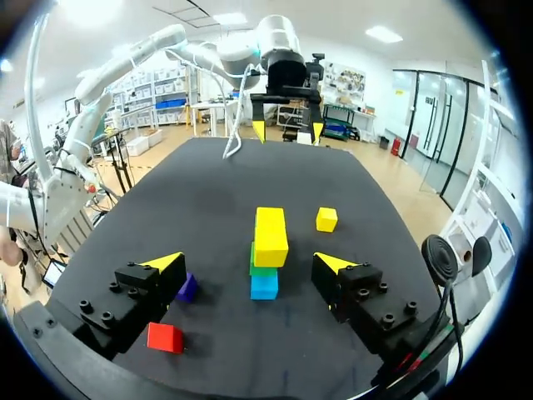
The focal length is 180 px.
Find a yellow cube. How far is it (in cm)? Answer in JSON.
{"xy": [326, 217], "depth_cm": 27.9}
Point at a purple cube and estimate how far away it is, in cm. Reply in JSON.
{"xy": [186, 295], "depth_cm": 16.6}
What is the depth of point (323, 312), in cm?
16.9
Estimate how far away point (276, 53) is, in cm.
23.8
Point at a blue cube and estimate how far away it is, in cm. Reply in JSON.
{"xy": [263, 289], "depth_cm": 17.5}
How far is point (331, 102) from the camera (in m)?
3.680
